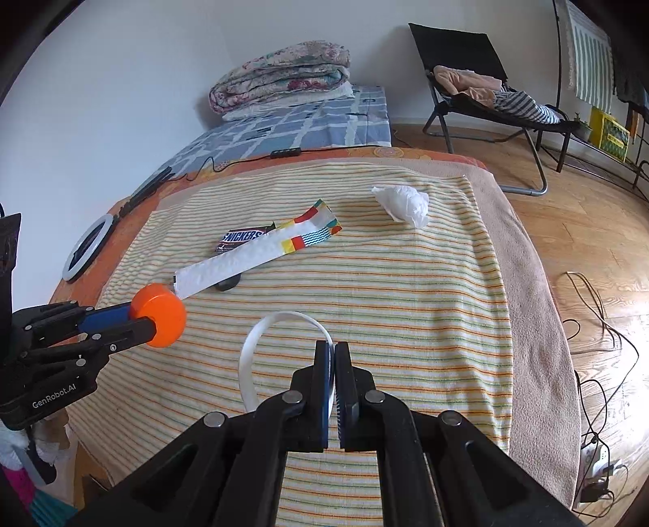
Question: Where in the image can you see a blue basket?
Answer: This photo doesn't show any blue basket.

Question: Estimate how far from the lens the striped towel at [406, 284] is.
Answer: The striped towel at [406, 284] sits about 22.5 centimeters away.

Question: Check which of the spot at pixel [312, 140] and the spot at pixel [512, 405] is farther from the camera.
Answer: The spot at pixel [312, 140] is more distant.

